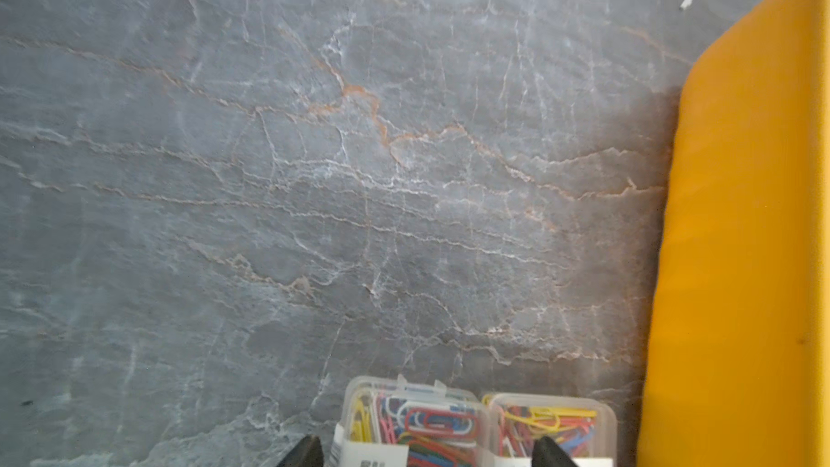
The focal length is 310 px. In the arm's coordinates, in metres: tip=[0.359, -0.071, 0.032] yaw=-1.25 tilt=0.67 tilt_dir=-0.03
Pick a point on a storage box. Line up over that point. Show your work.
Storage box: at (741, 280)
Where the gripper would land: (424, 440)
Gap right in the image ~ 0.112 m
Gap up in the image ~ 0.050 m
Image right, in the arm's axes = (cos(yaw), sin(yaw)) = (cos(-1.25), sin(-1.25)) = (0.315, -0.949)
Image up, in the arm's axes = (-sin(yaw), cos(yaw)) = (0.949, 0.315)
Move = gap right * image right + gap up * image up = 0.112 * (0.315, -0.949) + 0.050 * (0.949, 0.315) = (0.083, -0.091) m
Target = tip + move = (0.359, -0.071) + (0.083, -0.091) = (0.442, -0.162) m
Distance to move = sqrt(0.083**2 + (-0.091)**2) = 0.123 m
Lined up to begin with (within 0.02 m)? 0.123 >= 0.02, so no
